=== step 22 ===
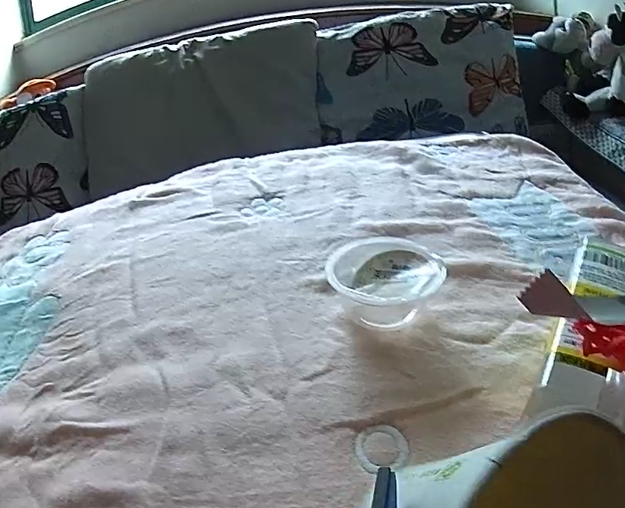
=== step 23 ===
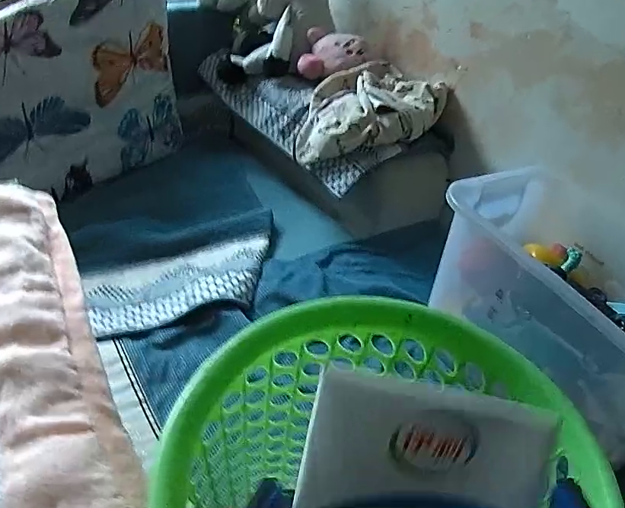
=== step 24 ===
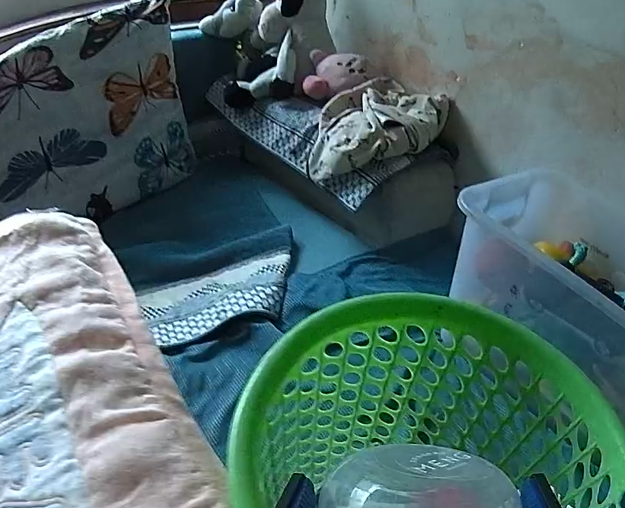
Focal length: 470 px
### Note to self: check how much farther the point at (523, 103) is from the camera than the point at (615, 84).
6.5 inches

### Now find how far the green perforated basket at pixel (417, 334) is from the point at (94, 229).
12.9 inches

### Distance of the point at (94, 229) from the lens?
17.2 inches

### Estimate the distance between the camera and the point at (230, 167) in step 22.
20.9 inches

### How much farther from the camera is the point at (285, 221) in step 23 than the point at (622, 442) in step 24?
26.5 inches

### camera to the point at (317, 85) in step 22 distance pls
43.5 inches

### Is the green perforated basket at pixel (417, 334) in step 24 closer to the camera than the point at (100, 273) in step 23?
yes

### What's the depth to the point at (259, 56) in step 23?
41.7 inches

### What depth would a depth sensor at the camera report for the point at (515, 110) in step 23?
31.7 inches

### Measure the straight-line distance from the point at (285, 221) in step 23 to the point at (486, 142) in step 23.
16.7 inches

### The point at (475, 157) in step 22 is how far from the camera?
19.6 inches

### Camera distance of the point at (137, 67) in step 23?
38.6 inches

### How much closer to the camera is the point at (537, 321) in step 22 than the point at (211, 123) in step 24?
38.2 inches

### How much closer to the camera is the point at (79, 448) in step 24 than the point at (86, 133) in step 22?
33.2 inches

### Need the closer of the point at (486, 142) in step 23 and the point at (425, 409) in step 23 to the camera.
the point at (425, 409) in step 23

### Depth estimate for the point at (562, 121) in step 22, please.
47.3 inches

